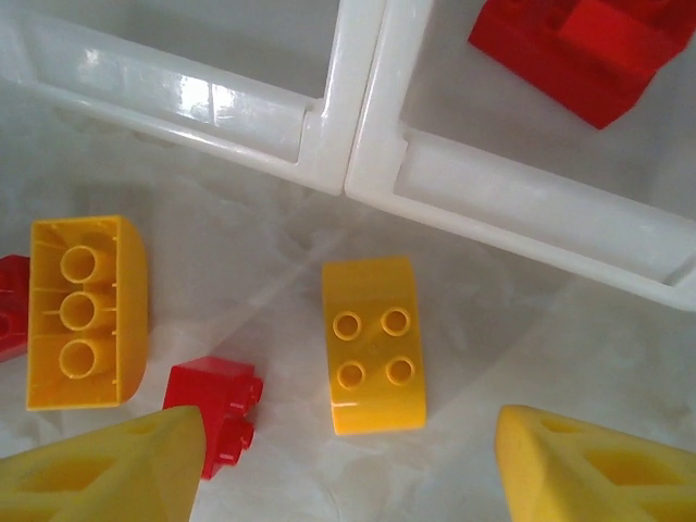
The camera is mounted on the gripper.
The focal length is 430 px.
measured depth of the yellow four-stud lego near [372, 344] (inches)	6
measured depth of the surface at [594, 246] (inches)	5
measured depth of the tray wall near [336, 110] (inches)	5
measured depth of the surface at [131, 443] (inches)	3
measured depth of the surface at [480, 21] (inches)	6
